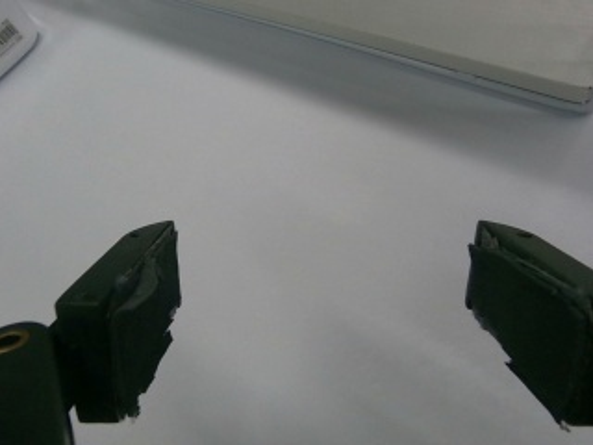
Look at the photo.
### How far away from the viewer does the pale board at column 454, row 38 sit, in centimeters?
21.4 cm

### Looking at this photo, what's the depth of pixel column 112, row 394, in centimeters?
6.7 cm

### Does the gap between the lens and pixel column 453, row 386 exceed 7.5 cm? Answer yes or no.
Yes

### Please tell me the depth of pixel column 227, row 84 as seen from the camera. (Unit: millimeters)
267 mm

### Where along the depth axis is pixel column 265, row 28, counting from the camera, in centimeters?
28.3 cm

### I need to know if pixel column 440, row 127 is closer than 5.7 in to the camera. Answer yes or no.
No

